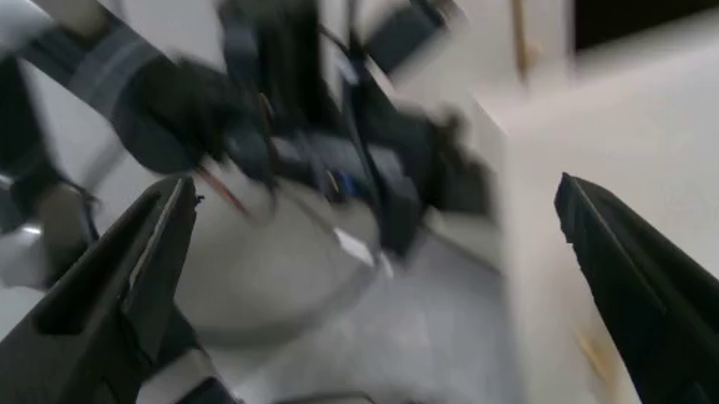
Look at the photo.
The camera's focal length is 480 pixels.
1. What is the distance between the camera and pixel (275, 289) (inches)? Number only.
41.5
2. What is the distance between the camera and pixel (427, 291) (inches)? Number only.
43.0
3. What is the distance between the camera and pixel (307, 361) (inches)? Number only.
43.6
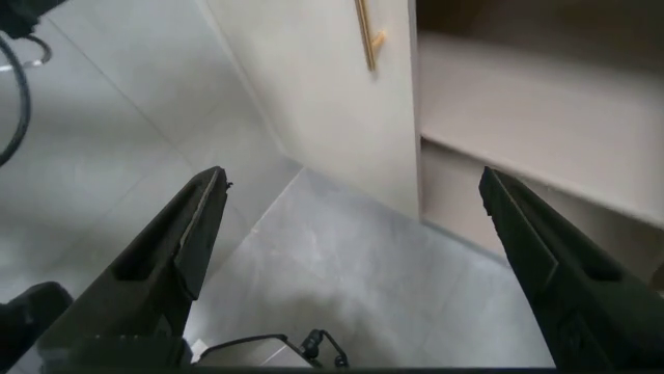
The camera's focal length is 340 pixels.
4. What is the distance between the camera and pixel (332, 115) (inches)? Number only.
26.1
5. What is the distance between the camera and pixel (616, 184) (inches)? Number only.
17.1
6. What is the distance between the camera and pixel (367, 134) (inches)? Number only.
25.3
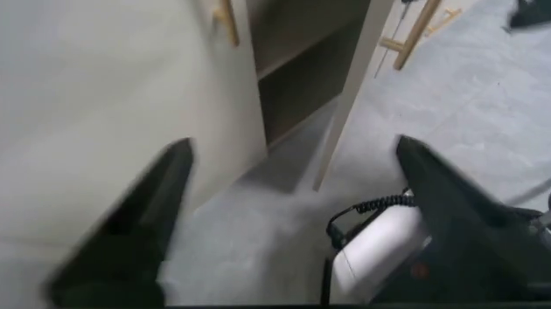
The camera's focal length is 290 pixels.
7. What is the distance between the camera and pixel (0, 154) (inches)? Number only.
10.1
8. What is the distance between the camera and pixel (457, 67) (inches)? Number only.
38.8
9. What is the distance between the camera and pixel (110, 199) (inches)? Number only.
16.5
